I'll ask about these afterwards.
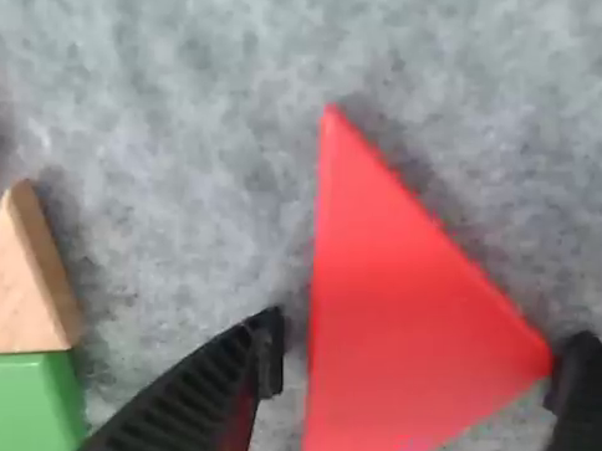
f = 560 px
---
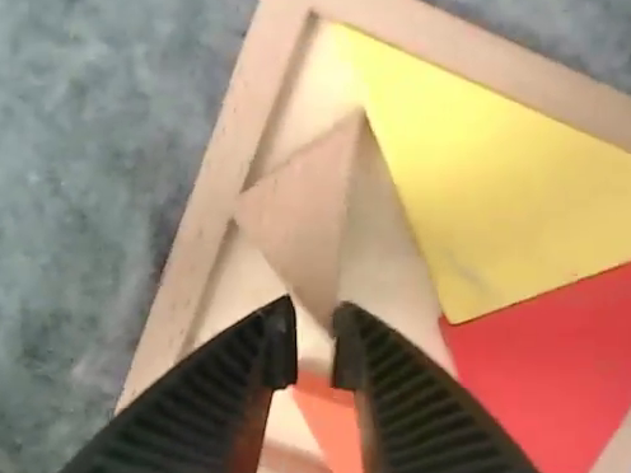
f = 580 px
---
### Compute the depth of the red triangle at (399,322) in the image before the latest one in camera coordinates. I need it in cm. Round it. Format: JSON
{"answer_cm": 11}

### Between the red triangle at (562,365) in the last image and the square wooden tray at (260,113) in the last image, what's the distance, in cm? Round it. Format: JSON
{"answer_cm": 9}

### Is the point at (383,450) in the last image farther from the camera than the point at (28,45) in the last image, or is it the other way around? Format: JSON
{"answer": "point at (28,45) in the last image"}

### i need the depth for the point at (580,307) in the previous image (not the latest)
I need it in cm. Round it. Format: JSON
{"answer_cm": 11}

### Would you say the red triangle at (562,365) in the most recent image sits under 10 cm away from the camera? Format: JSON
{"answer": false}

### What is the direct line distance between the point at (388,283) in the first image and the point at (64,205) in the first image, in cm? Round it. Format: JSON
{"answer_cm": 6}

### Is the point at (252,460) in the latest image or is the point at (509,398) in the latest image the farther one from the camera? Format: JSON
{"answer": "point at (509,398) in the latest image"}

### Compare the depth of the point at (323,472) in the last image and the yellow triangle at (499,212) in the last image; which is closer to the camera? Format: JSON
{"answer": "yellow triangle at (499,212) in the last image"}

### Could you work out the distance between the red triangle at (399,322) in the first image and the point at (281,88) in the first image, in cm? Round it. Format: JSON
{"answer_cm": 5}

